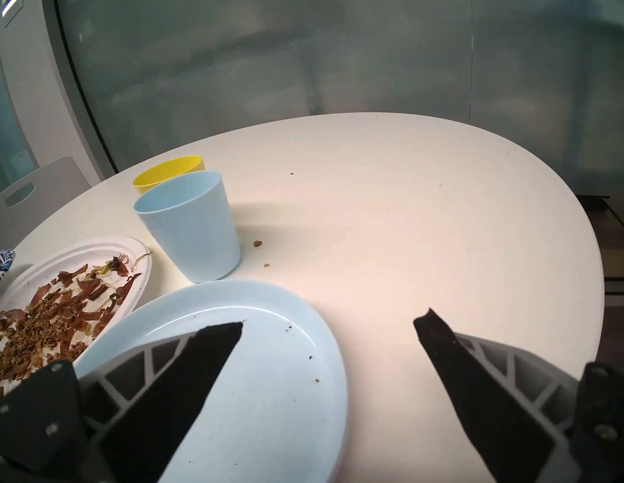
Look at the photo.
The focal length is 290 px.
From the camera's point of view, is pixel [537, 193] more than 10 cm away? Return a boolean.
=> True
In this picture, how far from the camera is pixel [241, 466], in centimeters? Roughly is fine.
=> 13 cm.
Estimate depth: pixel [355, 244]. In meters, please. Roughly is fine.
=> 0.27 m.
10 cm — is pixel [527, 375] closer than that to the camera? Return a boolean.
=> True
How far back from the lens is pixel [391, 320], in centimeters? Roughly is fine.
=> 19 cm.
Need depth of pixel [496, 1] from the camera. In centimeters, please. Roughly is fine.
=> 54 cm.
